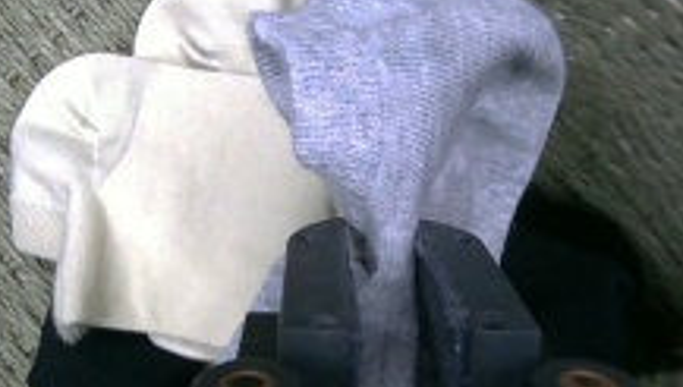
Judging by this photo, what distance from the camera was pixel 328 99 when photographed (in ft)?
0.30

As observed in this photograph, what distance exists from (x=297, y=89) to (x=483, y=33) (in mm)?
28

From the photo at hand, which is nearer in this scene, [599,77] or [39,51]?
[599,77]

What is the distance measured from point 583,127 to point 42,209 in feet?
0.56

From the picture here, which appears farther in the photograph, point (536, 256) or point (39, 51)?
point (39, 51)

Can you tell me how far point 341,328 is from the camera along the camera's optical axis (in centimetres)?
7.5

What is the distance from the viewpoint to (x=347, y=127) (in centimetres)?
9.1

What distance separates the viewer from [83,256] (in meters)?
0.19

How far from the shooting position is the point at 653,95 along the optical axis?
17.2 cm

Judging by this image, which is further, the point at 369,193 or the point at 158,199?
the point at 158,199

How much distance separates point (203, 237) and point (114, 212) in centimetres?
2.7

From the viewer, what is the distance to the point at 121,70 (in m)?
0.21

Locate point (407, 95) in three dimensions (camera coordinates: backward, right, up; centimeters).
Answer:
(-9.3, 0.9, 1.3)

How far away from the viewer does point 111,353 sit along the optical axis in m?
0.19

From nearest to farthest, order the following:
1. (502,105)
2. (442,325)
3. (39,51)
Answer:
(442,325) → (502,105) → (39,51)

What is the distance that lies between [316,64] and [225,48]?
4.57 inches

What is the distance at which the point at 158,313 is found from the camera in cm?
19.2

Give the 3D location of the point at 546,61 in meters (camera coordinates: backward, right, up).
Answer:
(-0.112, 0.033, 0.021)

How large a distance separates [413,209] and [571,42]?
4.51 inches

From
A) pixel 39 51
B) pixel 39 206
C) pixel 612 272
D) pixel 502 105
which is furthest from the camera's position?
pixel 39 51

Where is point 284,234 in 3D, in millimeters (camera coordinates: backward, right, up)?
(-189, -16, -11)

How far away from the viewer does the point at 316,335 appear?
2.93 inches
